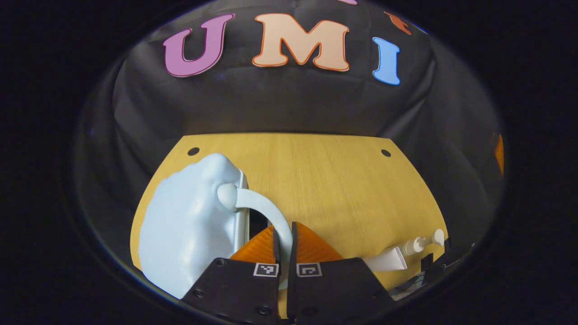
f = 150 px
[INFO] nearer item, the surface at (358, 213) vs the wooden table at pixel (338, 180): The surface at (358, 213)
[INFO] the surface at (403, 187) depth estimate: 414 millimeters
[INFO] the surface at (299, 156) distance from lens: 510 millimeters
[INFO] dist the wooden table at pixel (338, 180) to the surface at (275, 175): 199 millimeters
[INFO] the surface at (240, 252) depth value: 84 millimeters
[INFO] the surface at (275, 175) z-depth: 440 millimeters
